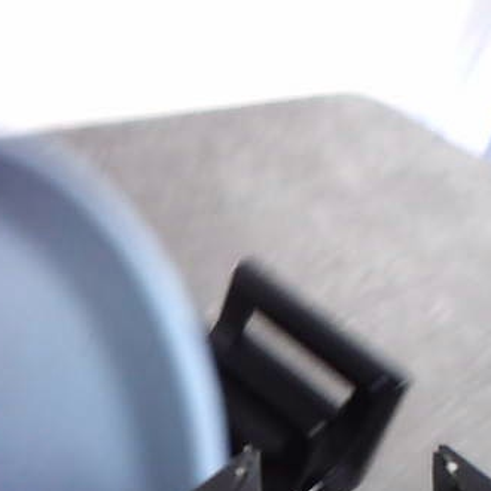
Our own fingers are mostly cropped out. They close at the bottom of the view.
How far are the pincers' tips from the blue plate at x=9, y=378? Report lengths in cm. Round it. Digits only.
Answer: 14
